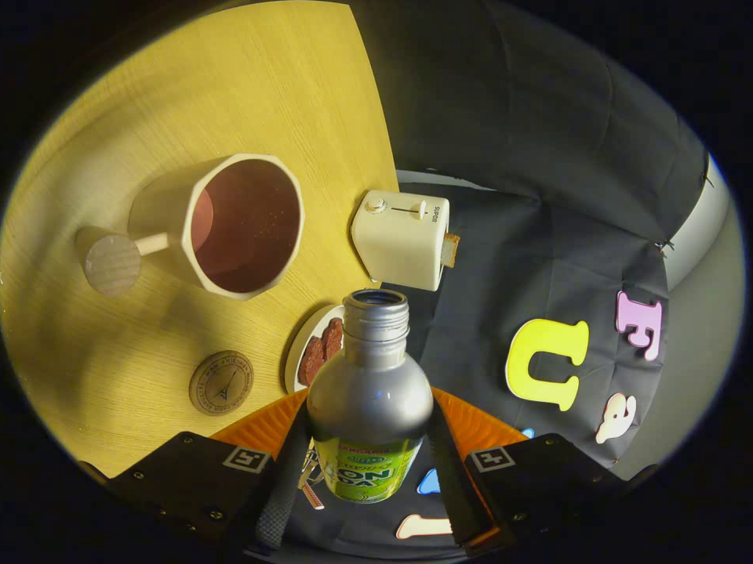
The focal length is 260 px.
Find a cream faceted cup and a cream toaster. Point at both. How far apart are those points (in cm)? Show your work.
Cream faceted cup: pixel (247, 225), depth ~ 15.4 cm
Cream toaster: pixel (400, 239), depth ~ 41.0 cm
Gap in the image plane ~ 13.7 cm
Depth gap = 41.0 - 15.4 = 25.6 cm
Total distance = sqrt(gap in the image plane**2 + depth gap**2) = sqrt(13.7**2 + 25.6**2) = 29.0 cm
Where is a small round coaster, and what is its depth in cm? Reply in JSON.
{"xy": [221, 382], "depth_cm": 21.7}
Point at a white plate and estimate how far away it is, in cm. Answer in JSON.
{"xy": [300, 342], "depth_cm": 33.1}
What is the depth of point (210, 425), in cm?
19.9
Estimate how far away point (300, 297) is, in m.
0.340
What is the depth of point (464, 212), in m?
0.879
